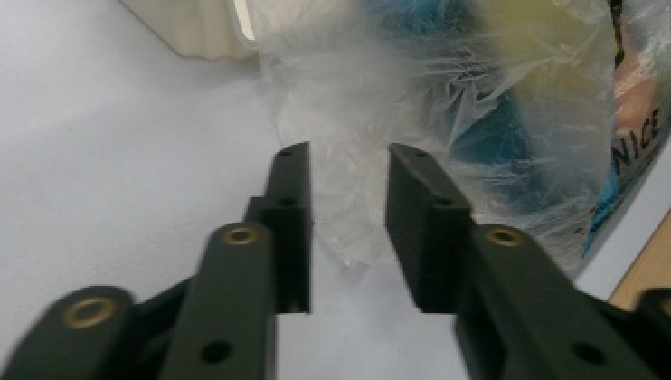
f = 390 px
the cream box at pixel (185, 15) or the spot at pixel (456, 104) nearer camera:
The spot at pixel (456, 104)
the spot at pixel (387, 247) or the bag at pixel (483, 85) nearer camera:
The bag at pixel (483, 85)
the spot at pixel (407, 355) or the spot at pixel (529, 243) nearer camera:
The spot at pixel (529, 243)
the spot at pixel (179, 133) or the spot at pixel (96, 259) nearer camera:
The spot at pixel (96, 259)
